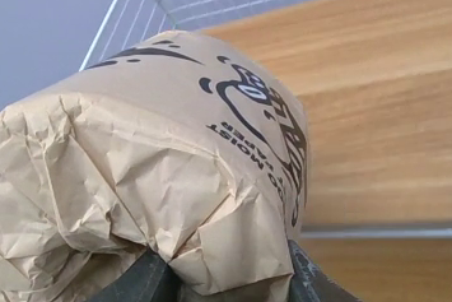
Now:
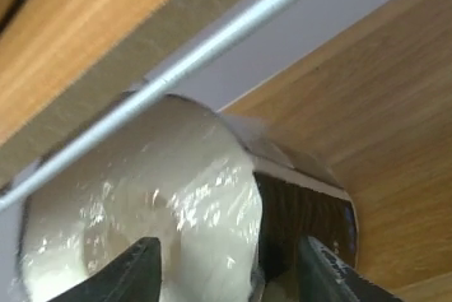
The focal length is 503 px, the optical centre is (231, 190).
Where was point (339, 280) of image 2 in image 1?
on the gripper
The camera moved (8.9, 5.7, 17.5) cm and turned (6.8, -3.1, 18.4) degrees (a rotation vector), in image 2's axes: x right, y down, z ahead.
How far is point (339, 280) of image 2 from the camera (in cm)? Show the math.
Same point in image 1: it moves with the camera, so can't triangulate
Depth ≈ 10.8 cm
